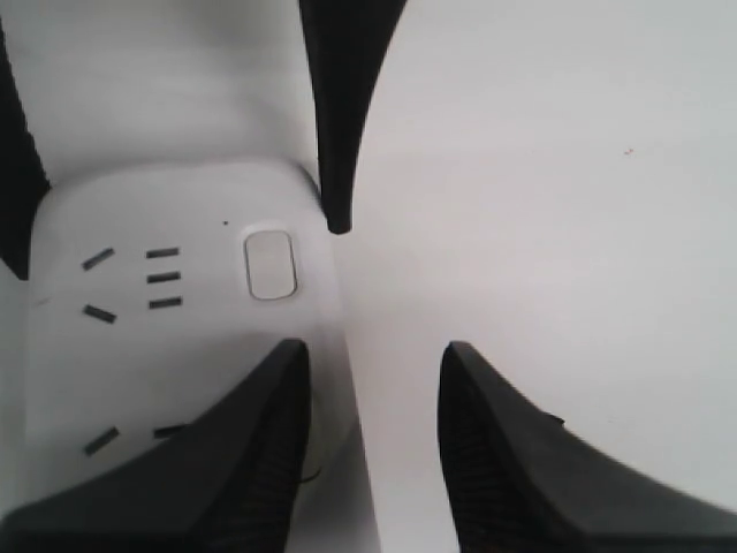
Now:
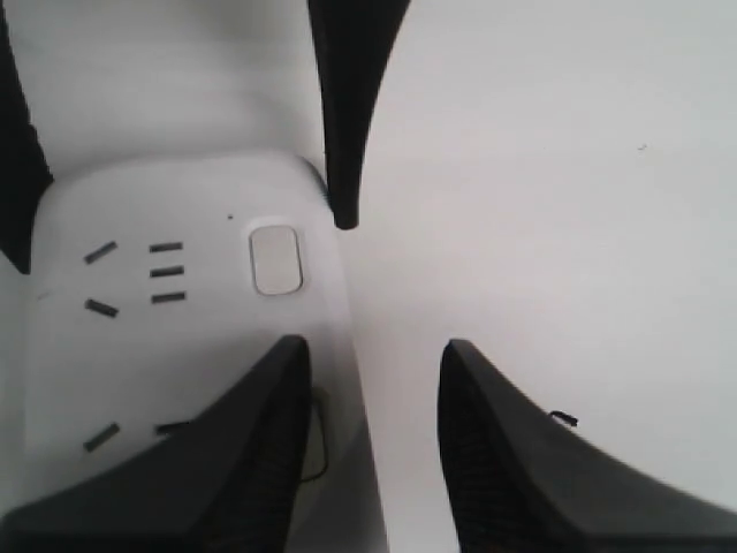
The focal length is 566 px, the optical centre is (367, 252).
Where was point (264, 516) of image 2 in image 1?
on the gripper
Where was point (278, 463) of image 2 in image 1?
on the gripper
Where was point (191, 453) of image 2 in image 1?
on the gripper
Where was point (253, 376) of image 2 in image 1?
on the gripper
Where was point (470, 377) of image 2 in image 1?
on the gripper
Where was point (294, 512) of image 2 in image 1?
on the gripper
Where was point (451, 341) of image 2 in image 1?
on the gripper
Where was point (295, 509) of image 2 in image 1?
on the gripper
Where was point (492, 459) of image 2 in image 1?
on the gripper
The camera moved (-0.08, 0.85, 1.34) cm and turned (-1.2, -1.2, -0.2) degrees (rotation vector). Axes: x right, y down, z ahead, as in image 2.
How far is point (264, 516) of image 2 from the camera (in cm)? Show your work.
Match in image 1: it moves with the camera, so can't triangulate
Depth ~ 7.9 cm
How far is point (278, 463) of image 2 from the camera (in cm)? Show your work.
Match in image 1: it moves with the camera, so can't triangulate
Depth ~ 9.0 cm
